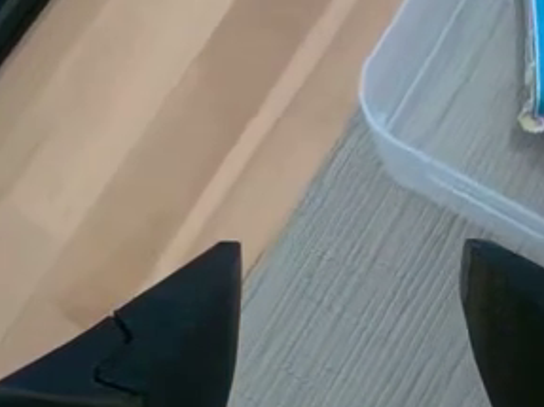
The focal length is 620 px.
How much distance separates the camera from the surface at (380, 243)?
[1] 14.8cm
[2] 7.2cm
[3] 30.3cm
3
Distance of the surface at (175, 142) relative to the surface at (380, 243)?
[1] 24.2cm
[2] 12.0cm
2
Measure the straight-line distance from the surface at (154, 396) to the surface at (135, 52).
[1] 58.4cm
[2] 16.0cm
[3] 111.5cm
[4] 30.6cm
4
